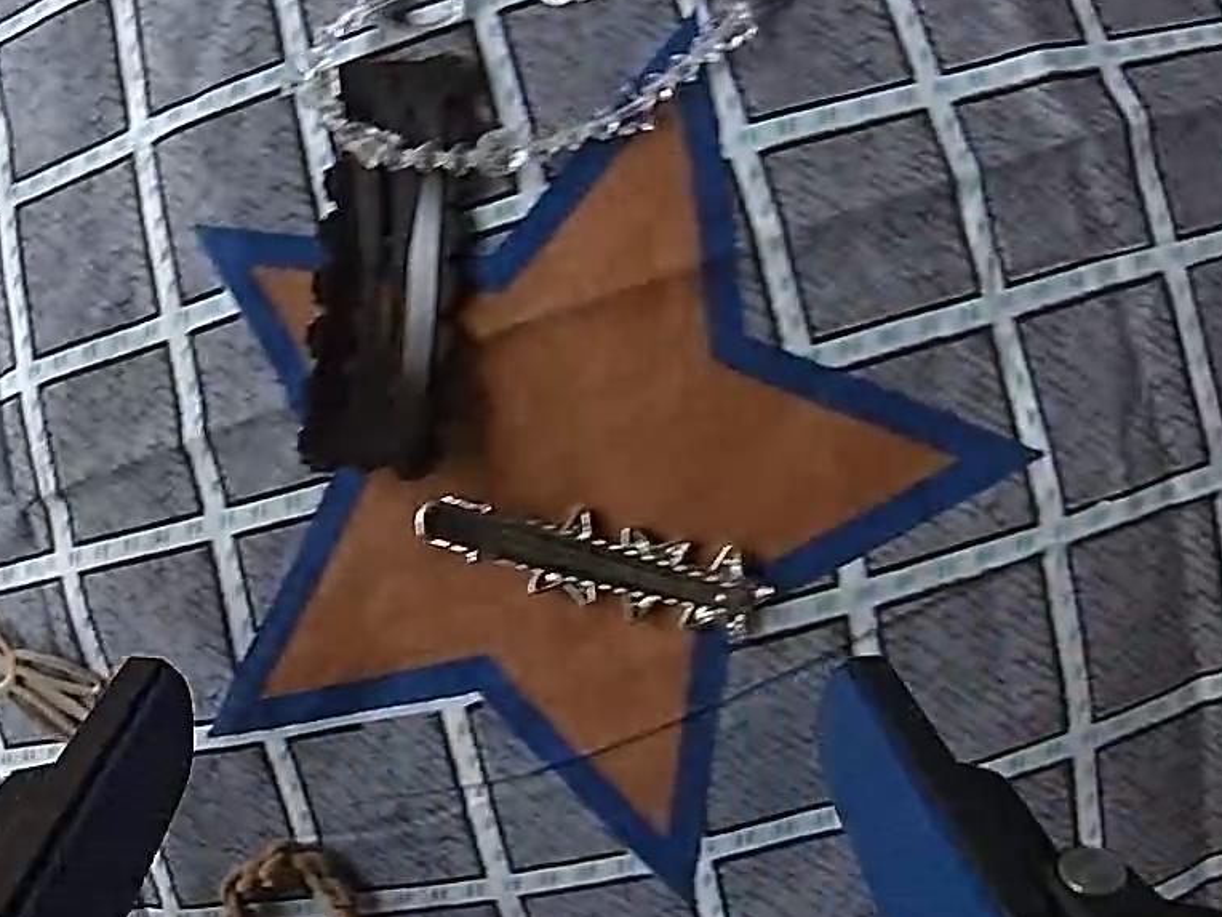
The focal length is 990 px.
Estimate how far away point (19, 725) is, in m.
0.207
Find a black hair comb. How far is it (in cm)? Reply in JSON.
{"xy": [394, 284], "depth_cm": 18.4}
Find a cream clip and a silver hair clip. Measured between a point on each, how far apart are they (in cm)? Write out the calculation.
Cream clip: pixel (8, 661), depth: about 20.3 cm
Silver hair clip: pixel (592, 565), depth: about 17.5 cm
Offset in the image plane: about 13.4 cm
Depth offset = 20.3 - 17.5 = 2.8 cm
Straight-line distance = sqrt(offset in the image plane^2 + depth offset^2) = sqrt(13.4^2 + 2.8^2) = 13.7 cm
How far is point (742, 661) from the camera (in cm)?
17.3
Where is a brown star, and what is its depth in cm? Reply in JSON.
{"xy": [610, 367], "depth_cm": 17.9}
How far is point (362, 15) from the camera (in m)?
0.189
